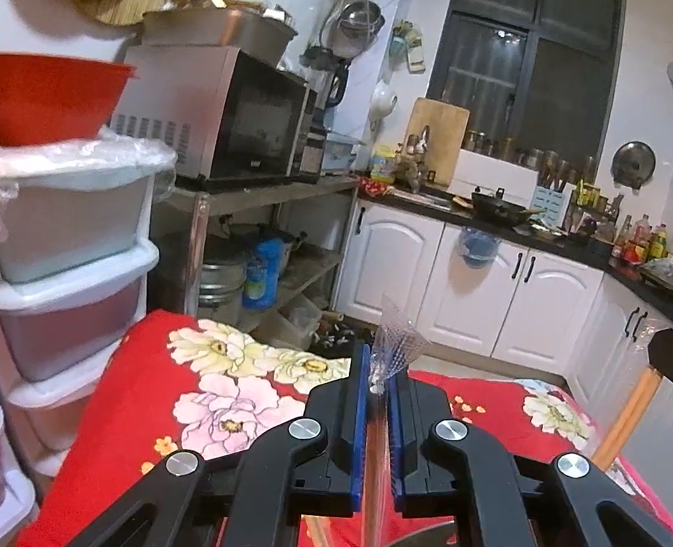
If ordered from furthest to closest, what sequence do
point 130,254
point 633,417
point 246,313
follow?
point 246,313 → point 130,254 → point 633,417

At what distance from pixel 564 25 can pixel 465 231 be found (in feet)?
5.372

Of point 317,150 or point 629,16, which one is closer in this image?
point 317,150

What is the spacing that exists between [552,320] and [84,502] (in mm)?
1892

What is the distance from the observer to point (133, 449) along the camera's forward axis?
0.369 m

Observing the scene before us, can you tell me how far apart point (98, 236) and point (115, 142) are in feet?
0.485

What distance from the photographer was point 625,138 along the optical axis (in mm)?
1772

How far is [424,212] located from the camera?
171.8 cm

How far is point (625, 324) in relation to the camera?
4.101ft

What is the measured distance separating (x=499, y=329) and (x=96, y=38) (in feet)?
6.262

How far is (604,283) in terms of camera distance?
5.071ft

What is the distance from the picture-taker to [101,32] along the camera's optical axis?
635mm

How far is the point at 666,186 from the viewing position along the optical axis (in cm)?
171.5

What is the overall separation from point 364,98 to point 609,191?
1.530 metres

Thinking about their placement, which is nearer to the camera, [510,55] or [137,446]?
[137,446]

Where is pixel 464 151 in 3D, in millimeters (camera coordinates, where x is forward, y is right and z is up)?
(2112, 732, 710)

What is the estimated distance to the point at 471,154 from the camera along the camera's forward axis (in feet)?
6.904

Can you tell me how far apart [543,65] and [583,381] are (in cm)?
186.5

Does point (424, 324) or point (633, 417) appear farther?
point (424, 324)

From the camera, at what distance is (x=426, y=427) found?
80mm

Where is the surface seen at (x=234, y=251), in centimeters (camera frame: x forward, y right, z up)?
(91.7, -24.4, 5.1)

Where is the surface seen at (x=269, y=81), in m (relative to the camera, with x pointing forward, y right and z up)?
(0.780, -0.155, 0.416)

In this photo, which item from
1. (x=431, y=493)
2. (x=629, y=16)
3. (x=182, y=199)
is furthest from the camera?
(x=629, y=16)
